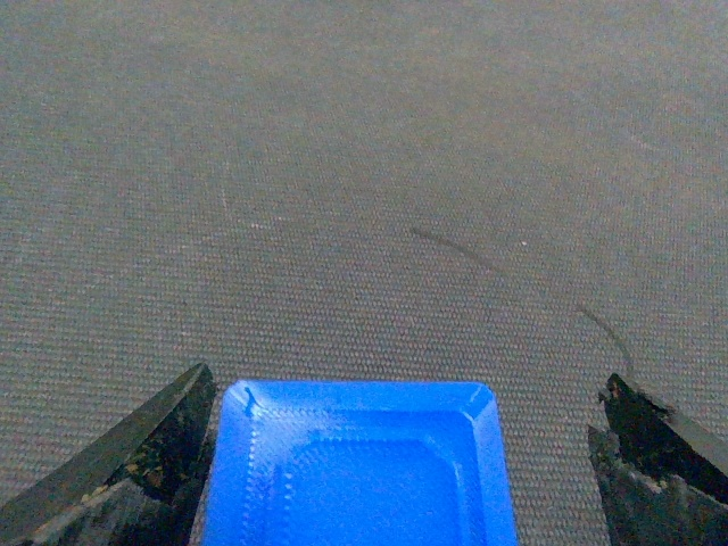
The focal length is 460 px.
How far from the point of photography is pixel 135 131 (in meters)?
0.204

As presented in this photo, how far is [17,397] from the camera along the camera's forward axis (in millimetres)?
136

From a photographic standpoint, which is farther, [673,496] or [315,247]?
[315,247]

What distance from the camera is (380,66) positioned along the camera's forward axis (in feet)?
0.824

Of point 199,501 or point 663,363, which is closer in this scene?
point 199,501

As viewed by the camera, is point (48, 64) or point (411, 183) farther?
point (48, 64)

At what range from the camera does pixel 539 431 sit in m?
0.142

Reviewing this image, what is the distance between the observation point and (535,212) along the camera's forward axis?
19.5 cm

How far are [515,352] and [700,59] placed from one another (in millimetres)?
262

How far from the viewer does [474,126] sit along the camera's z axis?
0.226 meters

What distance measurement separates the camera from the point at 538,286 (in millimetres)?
173

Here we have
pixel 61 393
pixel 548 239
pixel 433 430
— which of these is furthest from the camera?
pixel 548 239

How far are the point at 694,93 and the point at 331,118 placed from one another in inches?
8.33

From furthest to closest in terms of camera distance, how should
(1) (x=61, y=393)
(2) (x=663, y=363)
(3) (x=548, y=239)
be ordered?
(3) (x=548, y=239) > (2) (x=663, y=363) > (1) (x=61, y=393)

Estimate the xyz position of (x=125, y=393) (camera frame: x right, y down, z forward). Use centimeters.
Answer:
(-7.5, 3.3, 14.0)

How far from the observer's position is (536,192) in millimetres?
202

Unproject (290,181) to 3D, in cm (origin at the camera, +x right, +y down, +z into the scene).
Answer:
(-3.5, -4.3, 19.3)

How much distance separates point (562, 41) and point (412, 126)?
0.142 m

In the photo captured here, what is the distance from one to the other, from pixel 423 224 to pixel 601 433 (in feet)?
0.360

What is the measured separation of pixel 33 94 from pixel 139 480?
22.3 cm

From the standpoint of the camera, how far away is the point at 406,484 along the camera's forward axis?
0.069m

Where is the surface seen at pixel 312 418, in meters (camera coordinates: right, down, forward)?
(-0.010, 0.021, 0.074)

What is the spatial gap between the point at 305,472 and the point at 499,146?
19.0 cm
